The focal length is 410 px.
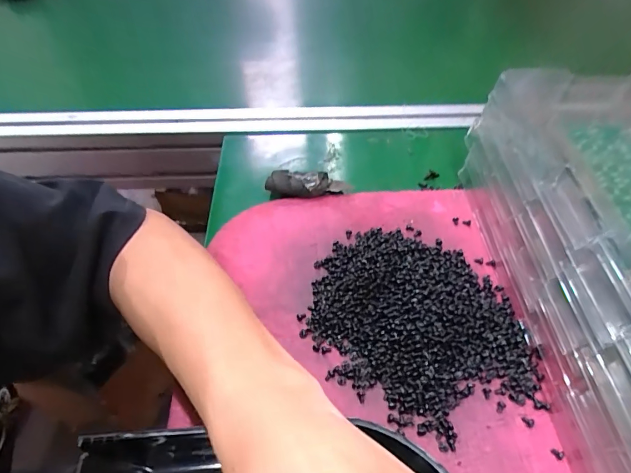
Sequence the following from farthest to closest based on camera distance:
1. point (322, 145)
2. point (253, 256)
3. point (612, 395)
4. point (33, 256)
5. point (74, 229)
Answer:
point (322, 145) → point (253, 256) → point (74, 229) → point (33, 256) → point (612, 395)

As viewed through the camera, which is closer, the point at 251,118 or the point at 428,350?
the point at 428,350

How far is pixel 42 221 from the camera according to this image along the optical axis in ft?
0.830

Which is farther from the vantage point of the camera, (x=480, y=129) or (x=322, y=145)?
(x=322, y=145)

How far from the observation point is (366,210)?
0.335m

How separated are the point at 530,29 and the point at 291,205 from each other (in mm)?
1063

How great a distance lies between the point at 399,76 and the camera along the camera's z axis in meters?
0.928

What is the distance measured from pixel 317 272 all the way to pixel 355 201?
0.255ft

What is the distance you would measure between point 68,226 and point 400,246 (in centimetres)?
22.5

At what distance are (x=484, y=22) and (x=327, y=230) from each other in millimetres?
870

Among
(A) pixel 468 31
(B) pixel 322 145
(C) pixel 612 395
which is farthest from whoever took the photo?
(A) pixel 468 31

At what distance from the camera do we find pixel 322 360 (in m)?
0.262

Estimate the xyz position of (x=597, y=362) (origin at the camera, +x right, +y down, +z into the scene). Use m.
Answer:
(0.148, 0.066, 0.215)

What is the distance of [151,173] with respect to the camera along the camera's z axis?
1.567 ft

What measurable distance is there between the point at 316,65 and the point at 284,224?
577 mm

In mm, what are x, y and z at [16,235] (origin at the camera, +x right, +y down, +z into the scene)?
(-173, 0, 237)

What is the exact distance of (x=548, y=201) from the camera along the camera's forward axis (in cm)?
25.2

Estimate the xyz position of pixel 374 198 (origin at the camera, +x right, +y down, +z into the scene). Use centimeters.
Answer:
(4.9, -3.2, 34.4)

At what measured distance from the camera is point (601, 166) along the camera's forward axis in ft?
0.893

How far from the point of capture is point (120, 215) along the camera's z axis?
0.918ft

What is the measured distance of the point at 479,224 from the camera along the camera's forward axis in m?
0.326

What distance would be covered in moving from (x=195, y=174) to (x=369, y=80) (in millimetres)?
573

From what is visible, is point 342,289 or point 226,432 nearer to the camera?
point 226,432
